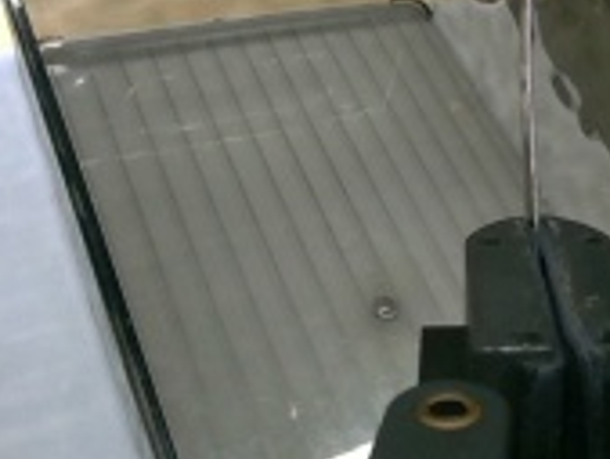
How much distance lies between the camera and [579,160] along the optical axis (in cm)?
24.6

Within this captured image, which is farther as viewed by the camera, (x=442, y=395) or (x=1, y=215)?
(x=1, y=215)

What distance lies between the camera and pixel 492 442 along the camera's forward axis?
0.212ft

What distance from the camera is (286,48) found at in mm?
291

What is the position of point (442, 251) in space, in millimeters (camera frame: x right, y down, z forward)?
(44, 7, 250)

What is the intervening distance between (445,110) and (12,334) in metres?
0.157

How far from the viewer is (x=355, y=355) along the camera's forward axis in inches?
8.89

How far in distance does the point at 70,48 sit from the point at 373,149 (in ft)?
0.338

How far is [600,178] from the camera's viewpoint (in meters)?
0.237

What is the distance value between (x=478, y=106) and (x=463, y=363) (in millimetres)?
221

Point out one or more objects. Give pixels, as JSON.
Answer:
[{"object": "metal spoon", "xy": [532, 66]}]

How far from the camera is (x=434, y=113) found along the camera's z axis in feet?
0.927

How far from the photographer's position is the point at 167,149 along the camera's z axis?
0.849ft

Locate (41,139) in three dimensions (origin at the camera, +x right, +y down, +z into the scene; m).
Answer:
(-0.077, -0.027, 0.256)

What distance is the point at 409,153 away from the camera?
27.1 centimetres

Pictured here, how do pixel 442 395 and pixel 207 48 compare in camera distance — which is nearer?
pixel 442 395

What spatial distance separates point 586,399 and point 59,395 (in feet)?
0.551

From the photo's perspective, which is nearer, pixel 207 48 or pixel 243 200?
pixel 243 200
